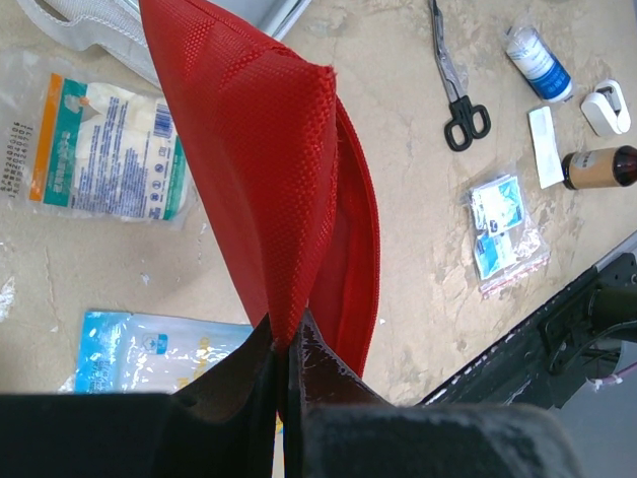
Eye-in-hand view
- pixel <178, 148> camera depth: 29.7 cm
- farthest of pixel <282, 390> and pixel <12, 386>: pixel <12, 386>
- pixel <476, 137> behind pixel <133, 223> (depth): 14.9 cm
